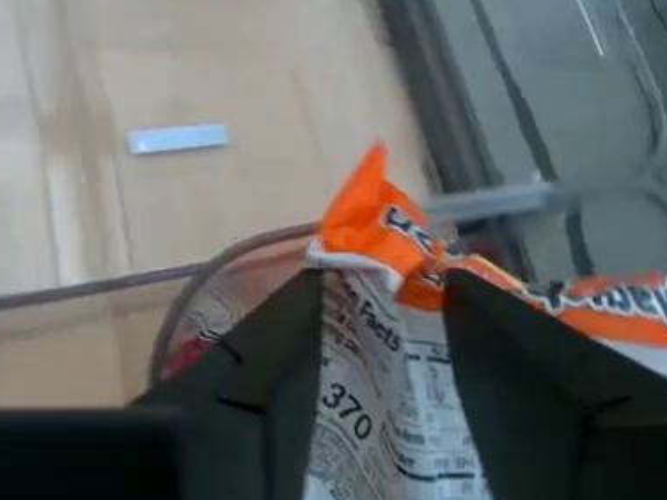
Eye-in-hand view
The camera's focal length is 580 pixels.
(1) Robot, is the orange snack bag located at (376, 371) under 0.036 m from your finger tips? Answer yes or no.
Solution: yes
